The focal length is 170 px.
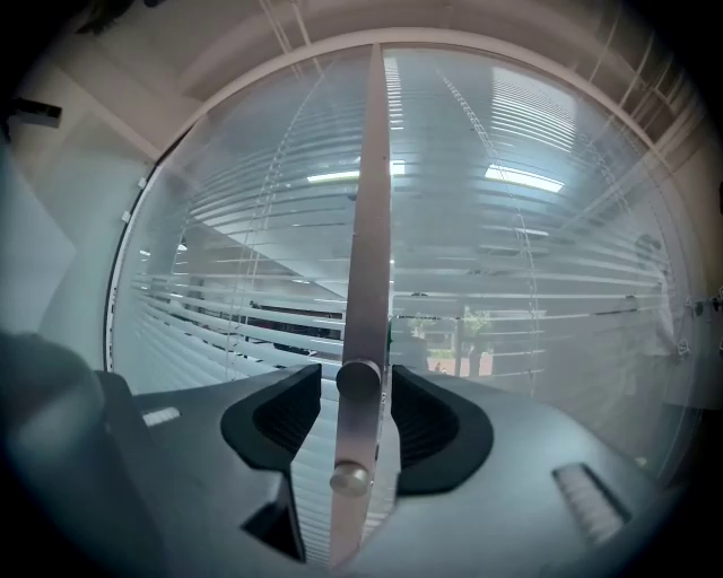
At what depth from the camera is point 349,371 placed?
0.096 metres

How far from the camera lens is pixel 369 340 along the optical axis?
4.35 inches

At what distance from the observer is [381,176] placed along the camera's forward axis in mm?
146

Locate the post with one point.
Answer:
(367, 225)

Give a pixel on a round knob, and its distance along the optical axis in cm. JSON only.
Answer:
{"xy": [359, 379], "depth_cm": 9.6}
